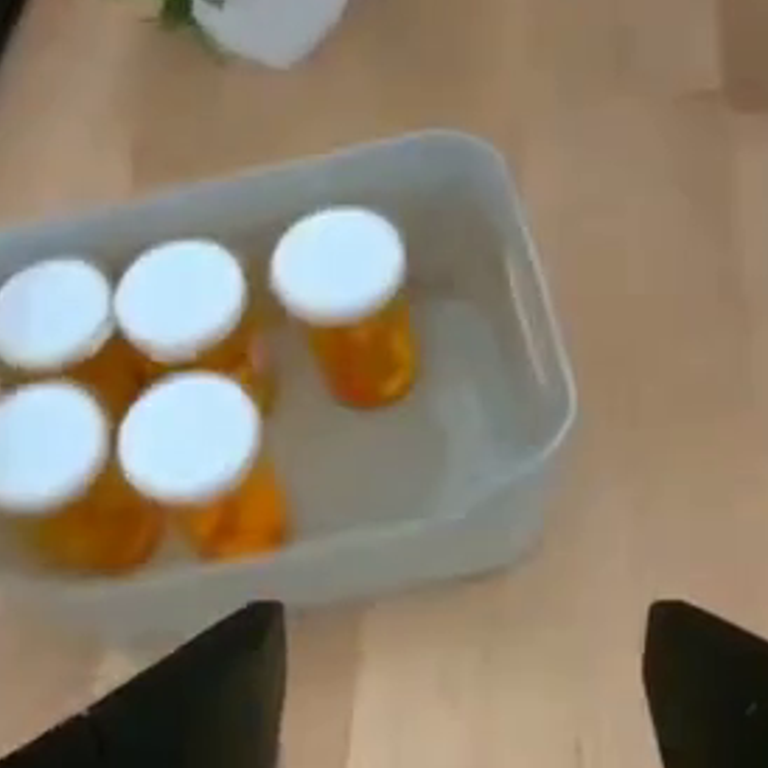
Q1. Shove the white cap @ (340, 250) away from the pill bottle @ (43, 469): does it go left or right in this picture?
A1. right

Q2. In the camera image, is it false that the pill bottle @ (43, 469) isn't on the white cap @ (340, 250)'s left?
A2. yes

